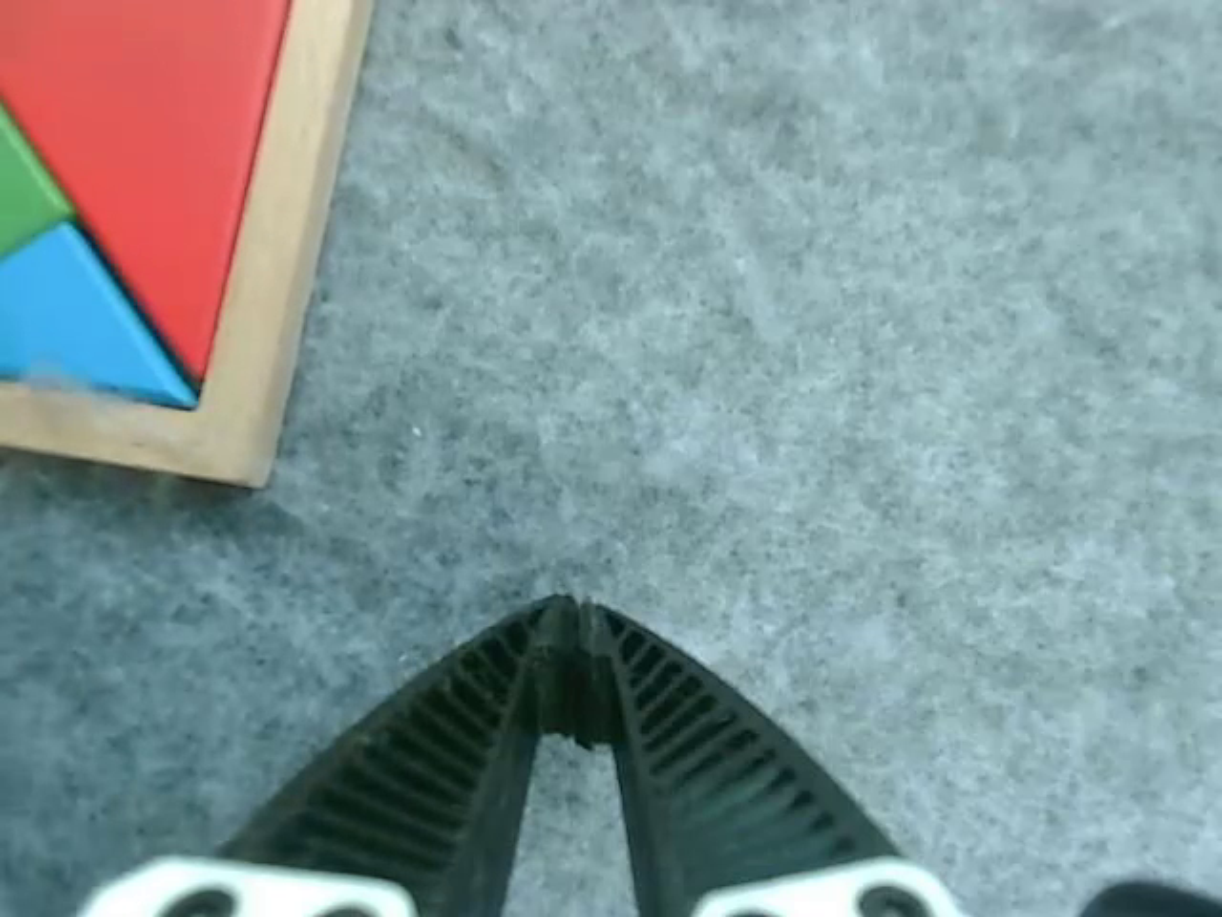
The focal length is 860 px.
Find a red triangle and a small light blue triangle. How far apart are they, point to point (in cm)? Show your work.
Red triangle: pixel (138, 96), depth ≈ 13.0 cm
Small light blue triangle: pixel (69, 325), depth ≈ 12.4 cm
Offset across the image ≈ 3.6 cm
Depth offset = 13.0 - 12.4 = 0.6 cm
Total distance = √(offset across the image² + depth offset²) = √(3.6² + 0.6²) = 3.6 cm
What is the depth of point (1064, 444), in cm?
14.4
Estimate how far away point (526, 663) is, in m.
0.106
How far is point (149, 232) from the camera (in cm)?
12.7
